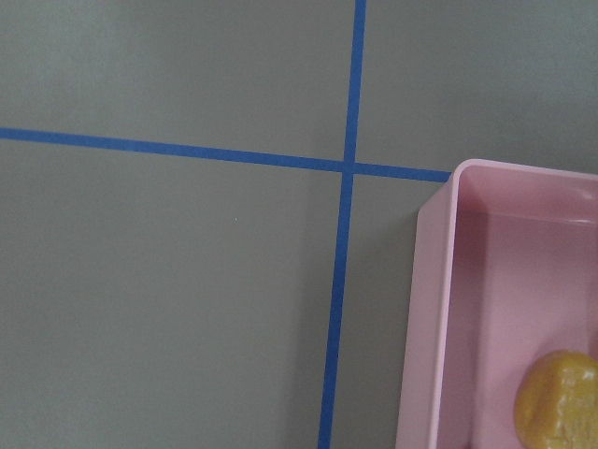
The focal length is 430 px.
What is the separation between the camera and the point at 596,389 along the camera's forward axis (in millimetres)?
322

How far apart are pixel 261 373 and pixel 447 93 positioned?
0.29 meters

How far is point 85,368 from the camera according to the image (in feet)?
1.13

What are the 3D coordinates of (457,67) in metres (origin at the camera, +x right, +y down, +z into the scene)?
(0.142, -0.144, 0.392)

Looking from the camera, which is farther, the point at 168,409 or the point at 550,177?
the point at 168,409

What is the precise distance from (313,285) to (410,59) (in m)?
0.22

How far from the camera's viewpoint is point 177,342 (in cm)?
35.1

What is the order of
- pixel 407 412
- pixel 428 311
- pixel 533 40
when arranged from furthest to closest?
pixel 533 40 → pixel 407 412 → pixel 428 311

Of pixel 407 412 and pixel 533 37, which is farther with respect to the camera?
pixel 533 37

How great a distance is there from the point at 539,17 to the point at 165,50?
0.34 meters

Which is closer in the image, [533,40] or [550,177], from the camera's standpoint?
[550,177]

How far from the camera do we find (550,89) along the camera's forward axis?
0.39 meters

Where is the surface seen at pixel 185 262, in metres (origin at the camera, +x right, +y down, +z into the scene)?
(-0.094, 0.029, 0.359)

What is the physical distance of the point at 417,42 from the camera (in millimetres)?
393

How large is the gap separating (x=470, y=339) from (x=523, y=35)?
280 millimetres

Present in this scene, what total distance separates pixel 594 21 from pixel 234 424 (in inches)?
18.99

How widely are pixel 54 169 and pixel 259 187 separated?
0.564 feet

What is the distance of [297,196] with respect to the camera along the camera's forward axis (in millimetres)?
370

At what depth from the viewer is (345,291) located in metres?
0.36

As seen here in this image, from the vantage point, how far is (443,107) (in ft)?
1.27

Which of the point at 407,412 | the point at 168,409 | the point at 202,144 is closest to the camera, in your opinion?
the point at 407,412

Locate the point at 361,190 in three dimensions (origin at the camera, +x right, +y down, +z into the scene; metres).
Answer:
(0.053, -0.032, 0.374)

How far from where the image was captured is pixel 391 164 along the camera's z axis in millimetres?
378
